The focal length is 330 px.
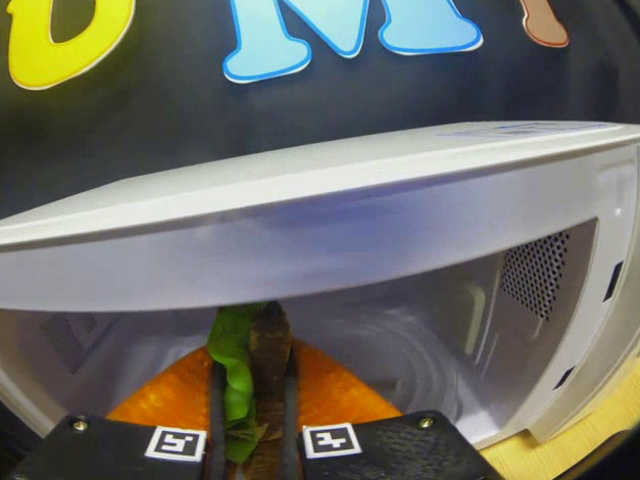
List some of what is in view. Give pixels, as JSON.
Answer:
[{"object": "food", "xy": [255, 343]}]

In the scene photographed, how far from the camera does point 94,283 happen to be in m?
0.073

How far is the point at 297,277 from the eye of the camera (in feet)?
0.260

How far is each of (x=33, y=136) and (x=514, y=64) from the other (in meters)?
0.739

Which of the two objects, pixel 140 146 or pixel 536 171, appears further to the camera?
pixel 140 146

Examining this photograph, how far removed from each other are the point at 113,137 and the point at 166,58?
0.470 feet

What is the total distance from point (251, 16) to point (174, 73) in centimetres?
13.2

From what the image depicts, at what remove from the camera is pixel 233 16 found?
32.2 centimetres

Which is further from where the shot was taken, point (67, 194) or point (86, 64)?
point (67, 194)

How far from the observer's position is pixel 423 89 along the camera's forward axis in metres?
0.366

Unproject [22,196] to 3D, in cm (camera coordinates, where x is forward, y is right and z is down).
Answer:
(37.9, -47.4, -6.9)

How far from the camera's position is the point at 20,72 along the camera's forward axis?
301mm

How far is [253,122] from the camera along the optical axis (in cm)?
37.4

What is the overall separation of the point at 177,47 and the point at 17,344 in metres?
0.415

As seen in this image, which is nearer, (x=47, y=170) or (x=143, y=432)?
(x=143, y=432)

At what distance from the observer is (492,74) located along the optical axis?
36.3cm

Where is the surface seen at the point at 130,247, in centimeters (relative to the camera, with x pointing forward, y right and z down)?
(7.1, -4.5, 0.3)

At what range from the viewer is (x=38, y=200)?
386 millimetres
